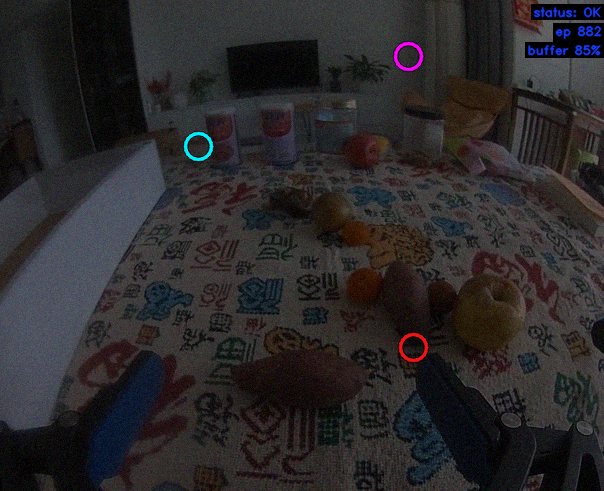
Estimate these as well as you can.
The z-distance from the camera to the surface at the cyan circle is 251 cm.
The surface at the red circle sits 22 cm from the camera.
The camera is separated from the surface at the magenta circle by 243 cm.
